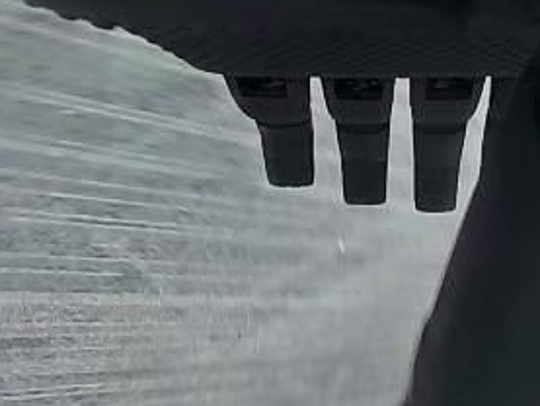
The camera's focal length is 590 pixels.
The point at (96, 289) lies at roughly 66.4 centimeters from the camera.
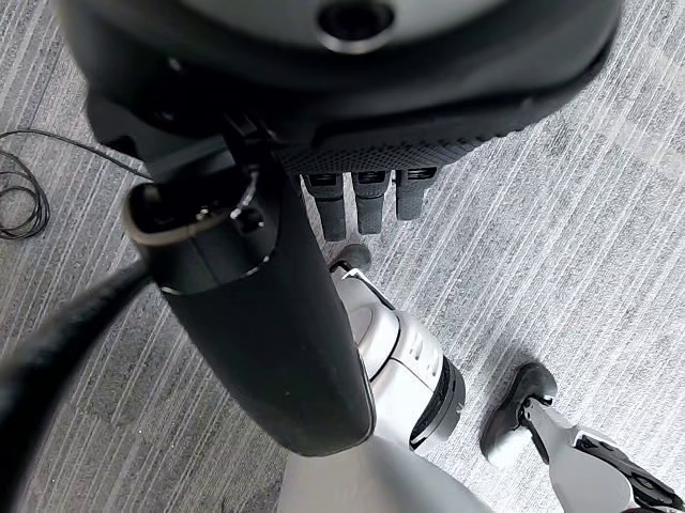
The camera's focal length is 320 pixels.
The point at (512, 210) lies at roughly 51.2 centimeters from the camera.
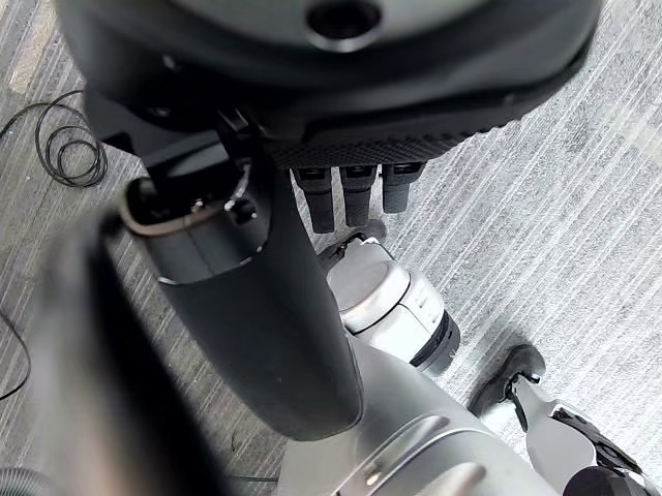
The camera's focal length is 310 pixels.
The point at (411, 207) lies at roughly 54.4 centimeters from the camera.
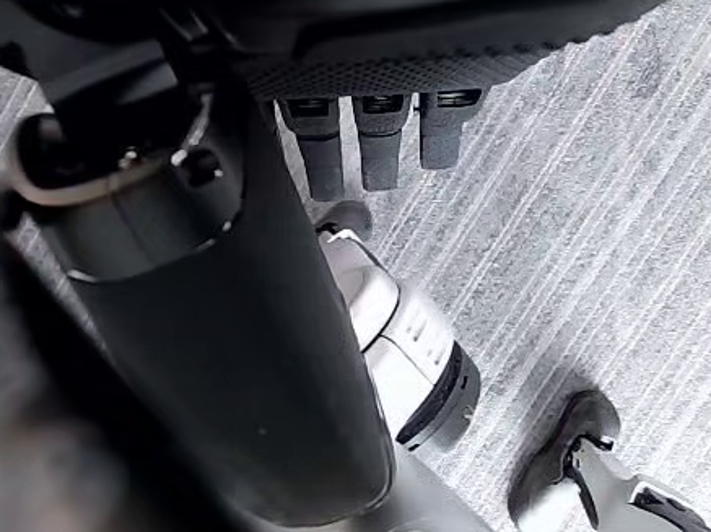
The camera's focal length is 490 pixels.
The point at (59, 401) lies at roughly 11.6 centimeters from the camera.
